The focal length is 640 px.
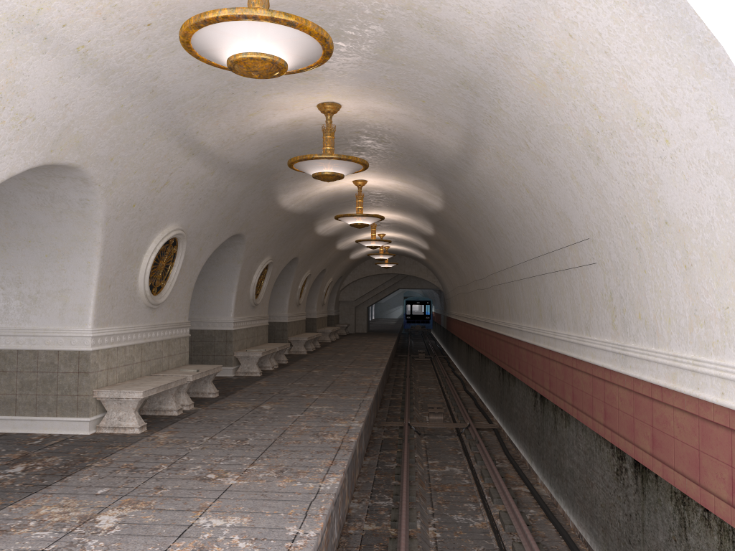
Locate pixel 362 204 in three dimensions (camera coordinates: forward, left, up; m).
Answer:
(12.69, 0.11, 1.41)

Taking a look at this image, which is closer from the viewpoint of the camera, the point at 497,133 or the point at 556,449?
the point at 497,133

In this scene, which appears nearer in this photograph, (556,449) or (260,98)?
(260,98)

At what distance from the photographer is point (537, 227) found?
25.2ft

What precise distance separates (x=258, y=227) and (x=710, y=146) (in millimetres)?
10235

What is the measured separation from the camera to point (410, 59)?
600 centimetres

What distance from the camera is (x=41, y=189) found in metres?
6.78

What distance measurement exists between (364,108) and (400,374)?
16.3m

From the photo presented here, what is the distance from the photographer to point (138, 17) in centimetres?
493

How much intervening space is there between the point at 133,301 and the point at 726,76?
7.50 metres

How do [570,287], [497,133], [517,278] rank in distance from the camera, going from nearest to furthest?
[497,133] < [570,287] < [517,278]

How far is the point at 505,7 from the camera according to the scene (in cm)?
423

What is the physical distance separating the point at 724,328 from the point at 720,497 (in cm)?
102

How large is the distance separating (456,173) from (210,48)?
5800mm

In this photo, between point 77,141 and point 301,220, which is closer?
point 77,141

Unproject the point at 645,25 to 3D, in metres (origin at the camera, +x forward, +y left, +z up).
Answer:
(3.28, -1.43, 1.29)

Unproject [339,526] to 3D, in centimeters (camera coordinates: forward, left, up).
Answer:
(555, 24, -219)

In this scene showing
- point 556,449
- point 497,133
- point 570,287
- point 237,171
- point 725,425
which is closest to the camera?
point 725,425

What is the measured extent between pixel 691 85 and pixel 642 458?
121 inches

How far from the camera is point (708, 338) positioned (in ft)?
12.9

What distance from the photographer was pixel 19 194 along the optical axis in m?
6.86

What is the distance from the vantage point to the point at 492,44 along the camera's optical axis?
4.84 m

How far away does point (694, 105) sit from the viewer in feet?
10.9
